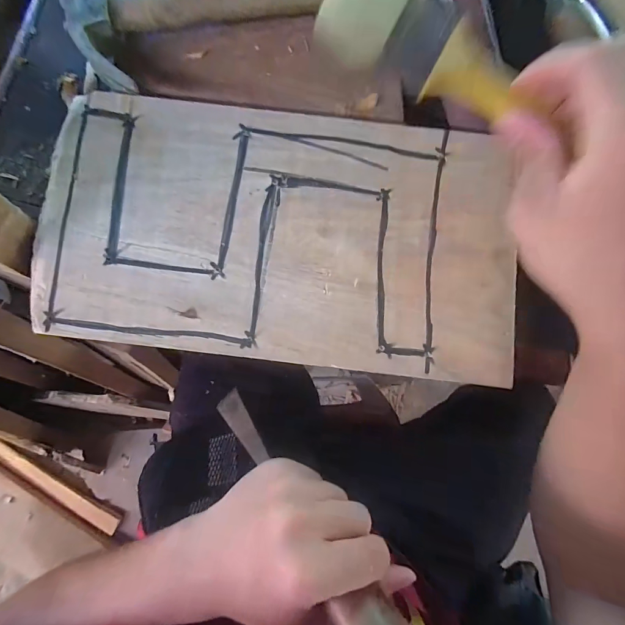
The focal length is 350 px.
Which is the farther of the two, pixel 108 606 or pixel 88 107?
pixel 88 107

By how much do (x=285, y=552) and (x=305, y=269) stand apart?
0.162m

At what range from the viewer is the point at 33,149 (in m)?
0.282

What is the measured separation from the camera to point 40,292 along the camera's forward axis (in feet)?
0.765

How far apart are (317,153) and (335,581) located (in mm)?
257

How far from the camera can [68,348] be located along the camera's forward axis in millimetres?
517

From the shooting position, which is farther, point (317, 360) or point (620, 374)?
point (317, 360)

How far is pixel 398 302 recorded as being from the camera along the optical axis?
9.54 inches

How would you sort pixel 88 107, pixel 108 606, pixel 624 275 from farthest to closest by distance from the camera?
pixel 88 107 > pixel 108 606 > pixel 624 275

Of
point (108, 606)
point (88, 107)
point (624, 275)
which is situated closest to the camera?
point (624, 275)

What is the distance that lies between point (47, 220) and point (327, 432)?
0.457 meters

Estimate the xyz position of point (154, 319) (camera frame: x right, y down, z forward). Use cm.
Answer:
(-10.6, 0.4, 23.5)

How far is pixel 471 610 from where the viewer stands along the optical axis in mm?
411

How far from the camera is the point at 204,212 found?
243 mm

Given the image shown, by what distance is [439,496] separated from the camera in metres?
0.483

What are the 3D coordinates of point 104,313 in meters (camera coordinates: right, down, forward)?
(-0.139, 0.000, 0.232)

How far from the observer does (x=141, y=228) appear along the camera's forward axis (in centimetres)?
24.0

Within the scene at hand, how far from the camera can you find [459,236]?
24.8 centimetres

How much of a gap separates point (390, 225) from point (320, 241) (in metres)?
0.050

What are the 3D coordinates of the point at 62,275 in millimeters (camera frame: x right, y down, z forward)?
(-170, -25, 234)

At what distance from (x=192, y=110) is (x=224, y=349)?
0.173m

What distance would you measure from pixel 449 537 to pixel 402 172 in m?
0.448
